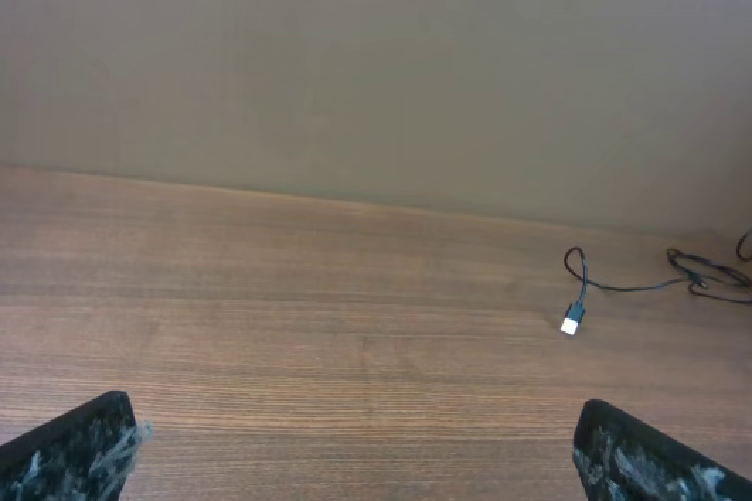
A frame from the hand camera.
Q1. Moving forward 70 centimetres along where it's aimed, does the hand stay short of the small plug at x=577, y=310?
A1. No

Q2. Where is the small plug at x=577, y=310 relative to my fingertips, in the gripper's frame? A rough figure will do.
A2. 21 centimetres right, 18 centimetres down, 31 centimetres forward

